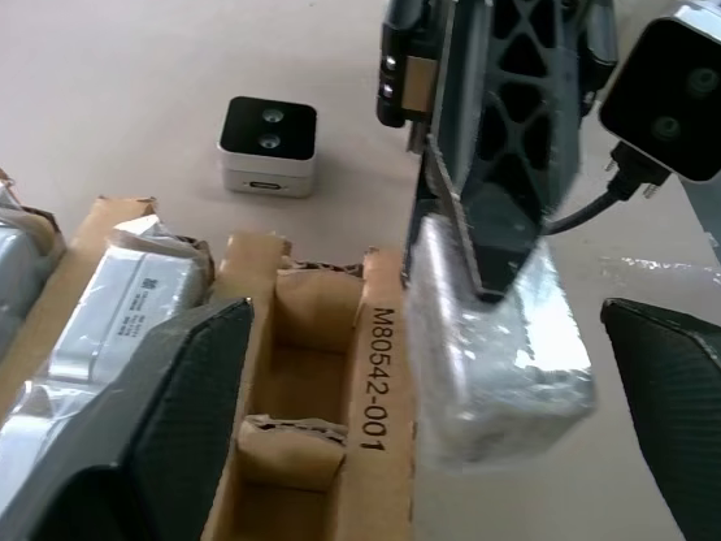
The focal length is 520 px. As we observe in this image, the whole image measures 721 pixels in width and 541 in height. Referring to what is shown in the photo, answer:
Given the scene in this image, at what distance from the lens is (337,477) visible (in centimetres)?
12.3

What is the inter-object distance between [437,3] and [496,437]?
0.092 meters

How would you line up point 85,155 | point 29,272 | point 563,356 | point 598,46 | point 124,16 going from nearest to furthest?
point 563,356, point 598,46, point 29,272, point 85,155, point 124,16

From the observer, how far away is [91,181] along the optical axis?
0.210 m

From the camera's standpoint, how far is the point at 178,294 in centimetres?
13.2

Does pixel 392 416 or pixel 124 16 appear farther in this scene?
pixel 124 16

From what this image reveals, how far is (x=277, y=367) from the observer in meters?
0.167

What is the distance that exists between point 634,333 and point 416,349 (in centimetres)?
3.9

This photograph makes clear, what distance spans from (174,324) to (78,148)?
17.7cm

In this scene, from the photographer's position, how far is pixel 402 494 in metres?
0.119

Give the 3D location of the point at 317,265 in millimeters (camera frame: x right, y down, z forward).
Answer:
(-13, -1, 153)

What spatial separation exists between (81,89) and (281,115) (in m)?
0.099

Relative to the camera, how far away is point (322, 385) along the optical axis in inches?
6.58

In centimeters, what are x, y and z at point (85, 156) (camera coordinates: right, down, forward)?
(-11.5, -4.8, 21.8)

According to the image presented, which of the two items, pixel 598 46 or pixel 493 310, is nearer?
pixel 493 310

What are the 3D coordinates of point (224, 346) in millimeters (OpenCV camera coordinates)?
(-23, 13, 86)

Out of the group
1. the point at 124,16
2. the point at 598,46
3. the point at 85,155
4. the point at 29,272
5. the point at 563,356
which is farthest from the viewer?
the point at 124,16

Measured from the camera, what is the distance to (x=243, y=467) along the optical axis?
127 mm

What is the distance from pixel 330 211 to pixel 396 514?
0.447ft

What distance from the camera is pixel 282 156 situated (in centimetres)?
21.4

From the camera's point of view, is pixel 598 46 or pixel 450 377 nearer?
pixel 450 377

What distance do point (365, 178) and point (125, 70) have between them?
0.435 feet

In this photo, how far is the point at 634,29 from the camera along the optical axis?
0.132 meters
